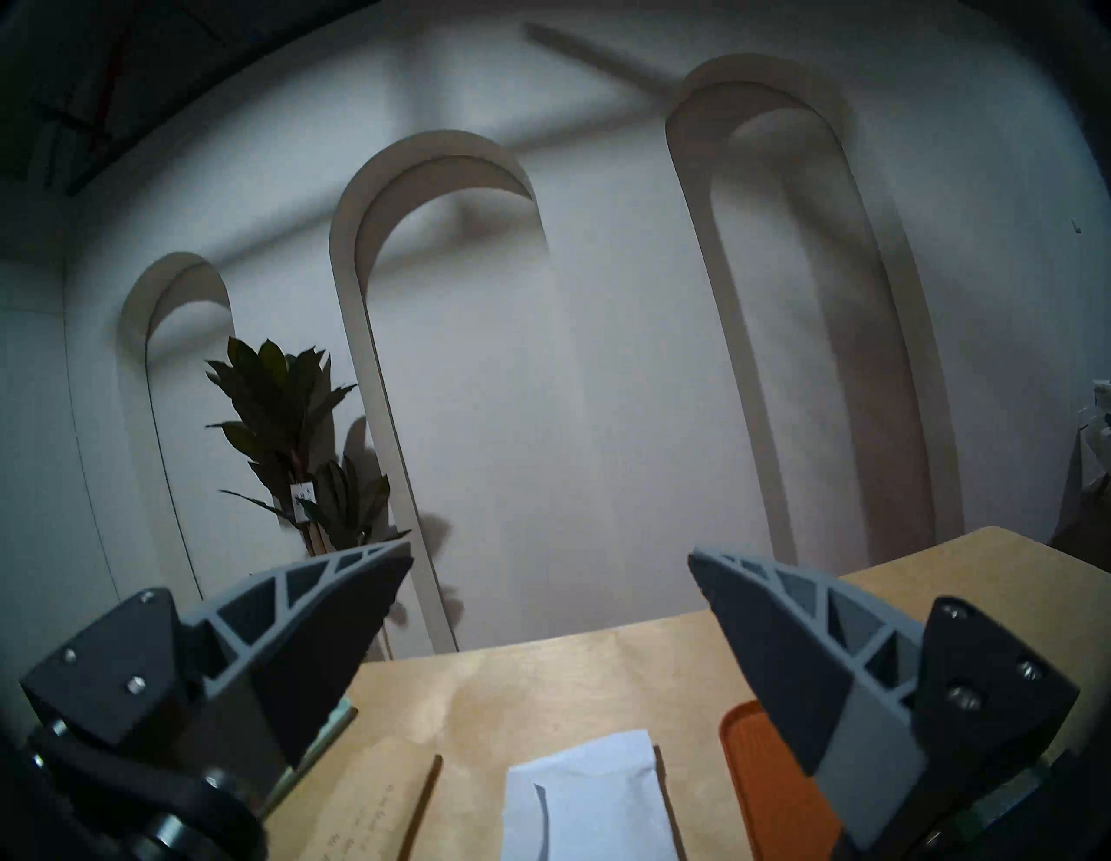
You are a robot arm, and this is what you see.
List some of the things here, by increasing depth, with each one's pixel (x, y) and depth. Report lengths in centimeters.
orange tray: [787, 817]; 21.9 cm
green potted plant: [280, 400]; 127.8 cm

